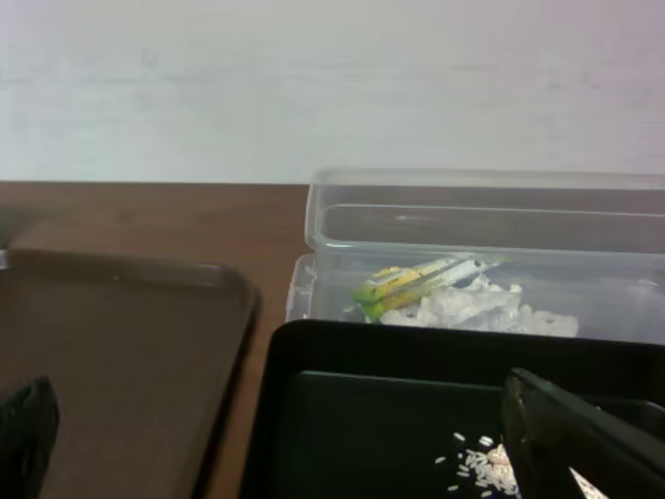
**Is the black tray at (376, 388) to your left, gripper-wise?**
No.

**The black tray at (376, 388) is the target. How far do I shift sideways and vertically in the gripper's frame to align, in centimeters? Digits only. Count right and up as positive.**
(7, -15)

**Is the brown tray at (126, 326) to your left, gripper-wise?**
Yes.

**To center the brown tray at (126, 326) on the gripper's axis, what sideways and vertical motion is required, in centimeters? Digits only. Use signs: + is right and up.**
(-12, -14)

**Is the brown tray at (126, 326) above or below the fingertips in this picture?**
Above.

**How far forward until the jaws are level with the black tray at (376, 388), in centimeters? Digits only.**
17

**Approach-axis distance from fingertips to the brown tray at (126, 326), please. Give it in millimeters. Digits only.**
237

